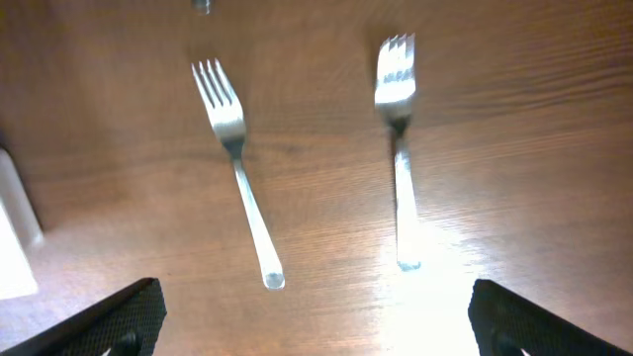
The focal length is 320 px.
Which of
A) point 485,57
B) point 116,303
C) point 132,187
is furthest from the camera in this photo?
point 132,187

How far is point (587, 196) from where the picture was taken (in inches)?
10.39

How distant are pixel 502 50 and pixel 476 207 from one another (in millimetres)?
123

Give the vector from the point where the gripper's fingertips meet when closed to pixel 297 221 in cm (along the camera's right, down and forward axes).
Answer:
(-1.4, 0.2, 17.6)

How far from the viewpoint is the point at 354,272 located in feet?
0.925

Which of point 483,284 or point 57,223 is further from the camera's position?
point 57,223

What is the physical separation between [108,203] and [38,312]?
13.5 cm

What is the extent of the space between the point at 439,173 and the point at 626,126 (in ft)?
0.487

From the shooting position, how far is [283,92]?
0.807 ft

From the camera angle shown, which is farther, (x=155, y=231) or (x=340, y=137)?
(x=155, y=231)

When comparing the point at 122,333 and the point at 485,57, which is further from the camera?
the point at 485,57

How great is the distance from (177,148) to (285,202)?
3.81 inches

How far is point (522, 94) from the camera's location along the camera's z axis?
0.245 m

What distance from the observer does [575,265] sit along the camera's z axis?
0.279 metres

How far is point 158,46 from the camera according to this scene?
23.9cm

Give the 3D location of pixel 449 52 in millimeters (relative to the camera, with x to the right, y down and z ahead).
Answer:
(102, -93, 238)

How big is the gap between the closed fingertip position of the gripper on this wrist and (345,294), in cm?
20.7

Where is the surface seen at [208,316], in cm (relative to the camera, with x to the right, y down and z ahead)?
(-9.7, 12.9, 29.4)

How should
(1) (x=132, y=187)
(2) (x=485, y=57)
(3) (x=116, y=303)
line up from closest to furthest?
(3) (x=116, y=303)
(2) (x=485, y=57)
(1) (x=132, y=187)

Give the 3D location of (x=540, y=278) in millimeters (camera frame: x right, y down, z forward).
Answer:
(202, 90, 282)

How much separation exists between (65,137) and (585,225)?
17.22 inches

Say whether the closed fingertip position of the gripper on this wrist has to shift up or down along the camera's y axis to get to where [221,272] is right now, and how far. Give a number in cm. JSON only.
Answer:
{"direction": "down", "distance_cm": 5.0}

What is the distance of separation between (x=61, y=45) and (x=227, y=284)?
230 mm

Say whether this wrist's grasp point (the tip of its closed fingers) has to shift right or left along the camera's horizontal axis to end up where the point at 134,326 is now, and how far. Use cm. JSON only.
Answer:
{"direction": "left", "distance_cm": 4.5}

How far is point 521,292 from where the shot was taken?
0.286 metres

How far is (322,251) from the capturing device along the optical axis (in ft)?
0.910

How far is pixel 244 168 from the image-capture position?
0.854 feet
